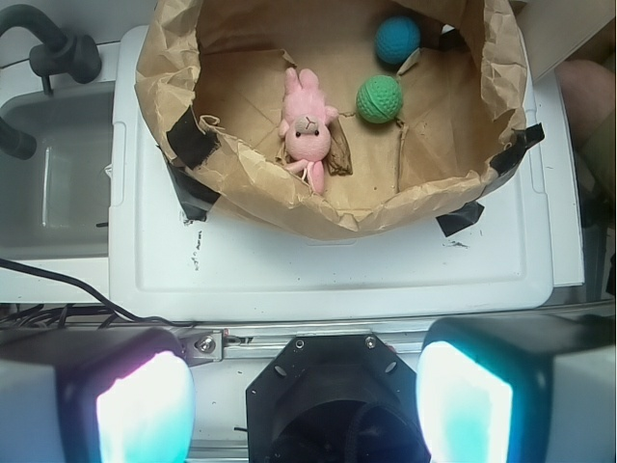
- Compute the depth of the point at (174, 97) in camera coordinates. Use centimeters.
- 18.5cm
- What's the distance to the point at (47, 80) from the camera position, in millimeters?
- 313mm
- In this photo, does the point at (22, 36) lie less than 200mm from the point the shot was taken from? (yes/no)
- no
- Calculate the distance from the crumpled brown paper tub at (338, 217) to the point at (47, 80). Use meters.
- 0.356m
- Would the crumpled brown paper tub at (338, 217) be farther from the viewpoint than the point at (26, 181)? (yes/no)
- no
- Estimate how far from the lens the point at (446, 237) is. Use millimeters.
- 287mm
